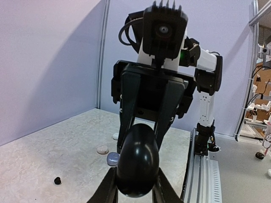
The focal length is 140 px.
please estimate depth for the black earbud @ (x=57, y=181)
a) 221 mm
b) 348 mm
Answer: b
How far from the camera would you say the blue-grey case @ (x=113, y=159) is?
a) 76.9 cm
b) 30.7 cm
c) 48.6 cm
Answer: c
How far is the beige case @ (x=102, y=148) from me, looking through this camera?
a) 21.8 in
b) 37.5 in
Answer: a
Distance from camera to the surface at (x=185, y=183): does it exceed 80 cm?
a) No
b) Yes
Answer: a
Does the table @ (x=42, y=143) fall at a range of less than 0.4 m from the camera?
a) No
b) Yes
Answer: a
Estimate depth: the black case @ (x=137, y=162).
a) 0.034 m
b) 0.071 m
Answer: b
